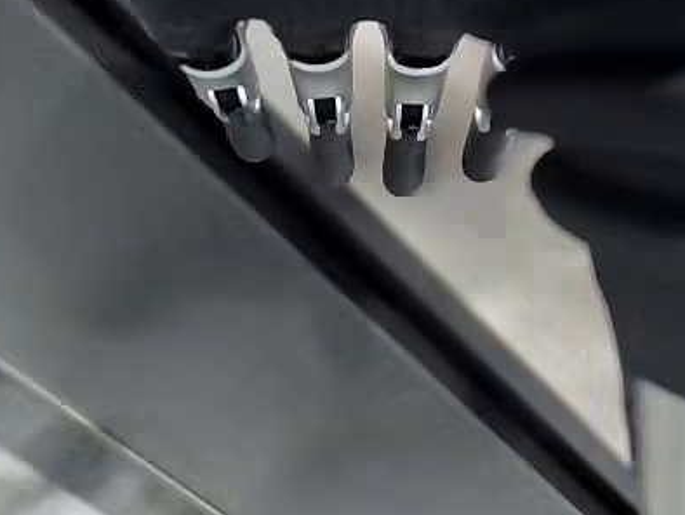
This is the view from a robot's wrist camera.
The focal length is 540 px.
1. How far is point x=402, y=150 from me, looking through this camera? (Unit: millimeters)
Point x=402, y=150 has a depth from the camera of 200 mm.
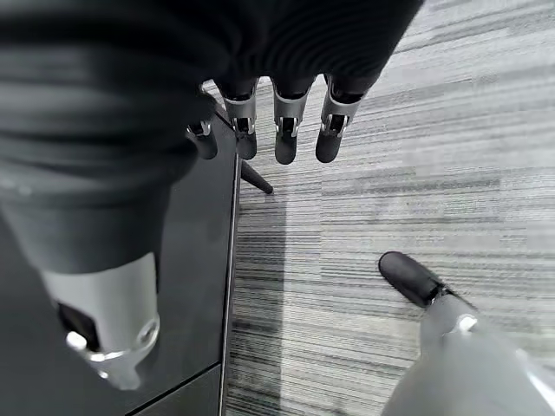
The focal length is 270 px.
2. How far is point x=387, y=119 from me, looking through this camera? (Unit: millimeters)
Point x=387, y=119 has a depth from the camera of 590 mm.
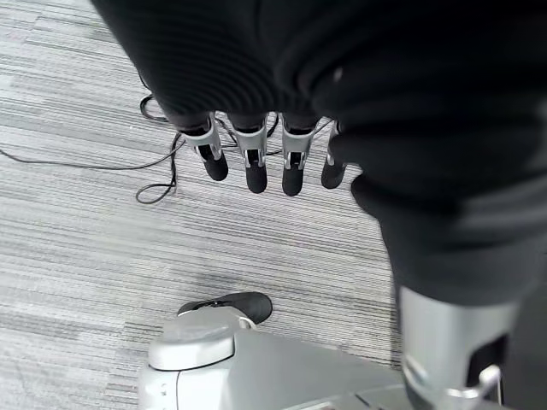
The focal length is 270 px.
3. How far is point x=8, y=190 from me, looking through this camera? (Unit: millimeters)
Point x=8, y=190 has a depth from the camera of 546 mm.
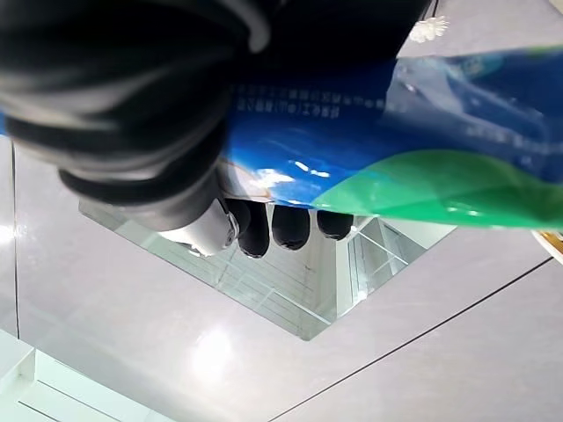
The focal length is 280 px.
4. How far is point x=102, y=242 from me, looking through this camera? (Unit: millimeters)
Point x=102, y=242 has a depth from the camera of 752 mm.
